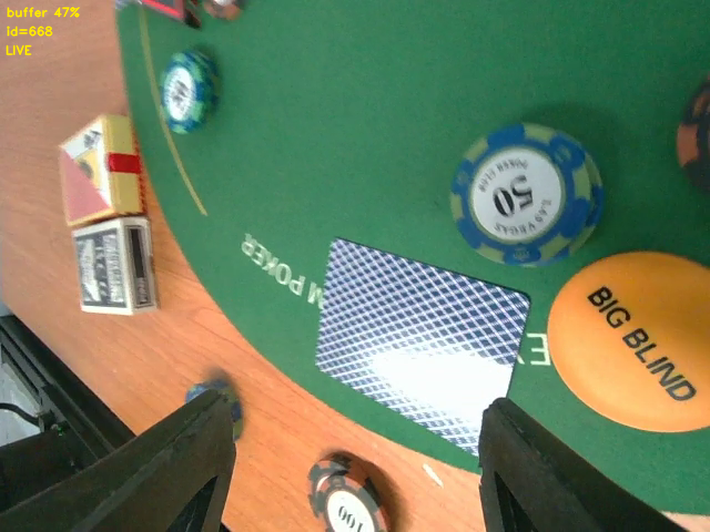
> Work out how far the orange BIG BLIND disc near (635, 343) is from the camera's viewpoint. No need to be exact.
5 inches
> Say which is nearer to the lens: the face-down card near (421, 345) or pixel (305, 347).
the face-down card near (421, 345)
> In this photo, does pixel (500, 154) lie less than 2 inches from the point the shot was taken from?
no
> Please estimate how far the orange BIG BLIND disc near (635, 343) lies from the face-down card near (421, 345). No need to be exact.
3 inches
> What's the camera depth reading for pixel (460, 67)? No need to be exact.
6 inches
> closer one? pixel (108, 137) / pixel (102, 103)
pixel (108, 137)
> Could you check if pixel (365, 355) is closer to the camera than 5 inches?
no
